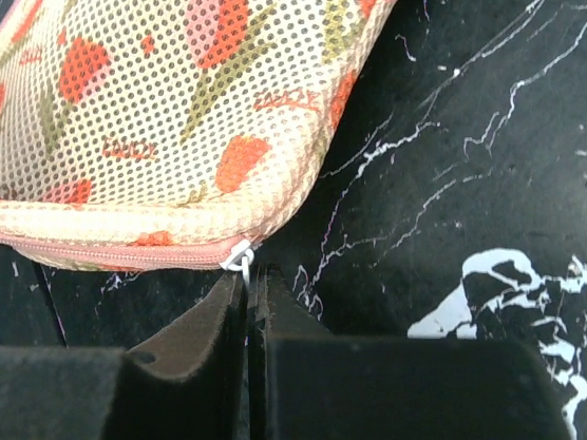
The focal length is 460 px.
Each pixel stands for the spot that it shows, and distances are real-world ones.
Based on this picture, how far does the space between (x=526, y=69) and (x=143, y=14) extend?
0.126 meters

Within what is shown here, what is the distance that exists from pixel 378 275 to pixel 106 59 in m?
0.121

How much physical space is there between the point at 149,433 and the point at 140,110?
0.422ft

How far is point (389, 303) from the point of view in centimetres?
16.1

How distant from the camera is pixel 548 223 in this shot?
0.139 metres

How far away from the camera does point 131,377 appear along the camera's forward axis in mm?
38

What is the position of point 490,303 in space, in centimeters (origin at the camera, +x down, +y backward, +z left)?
(2.6, -14.4, -6.1)

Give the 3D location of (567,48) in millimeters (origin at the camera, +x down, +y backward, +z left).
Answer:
(-53, -142, -84)

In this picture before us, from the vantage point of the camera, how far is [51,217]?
0.133 meters

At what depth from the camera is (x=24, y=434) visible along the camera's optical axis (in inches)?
1.13

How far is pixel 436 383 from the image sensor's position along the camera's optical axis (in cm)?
3.3

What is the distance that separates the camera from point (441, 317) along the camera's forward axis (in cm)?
15.1

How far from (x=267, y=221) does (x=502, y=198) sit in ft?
0.246

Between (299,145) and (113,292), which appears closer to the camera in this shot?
(299,145)

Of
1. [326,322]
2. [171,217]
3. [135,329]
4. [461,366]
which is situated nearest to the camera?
[461,366]

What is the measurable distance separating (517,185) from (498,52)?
4.5cm

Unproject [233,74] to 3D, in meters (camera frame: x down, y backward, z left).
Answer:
(-0.047, -0.145, 0.019)

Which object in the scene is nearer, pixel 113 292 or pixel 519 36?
pixel 519 36

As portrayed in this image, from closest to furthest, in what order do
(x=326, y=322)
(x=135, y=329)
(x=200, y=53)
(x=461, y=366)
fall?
(x=461, y=366) → (x=200, y=53) → (x=326, y=322) → (x=135, y=329)

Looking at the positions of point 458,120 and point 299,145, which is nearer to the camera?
point 299,145

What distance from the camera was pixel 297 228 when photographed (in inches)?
7.25

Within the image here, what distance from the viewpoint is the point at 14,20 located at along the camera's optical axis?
19.4 centimetres

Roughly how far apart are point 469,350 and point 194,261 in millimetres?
106
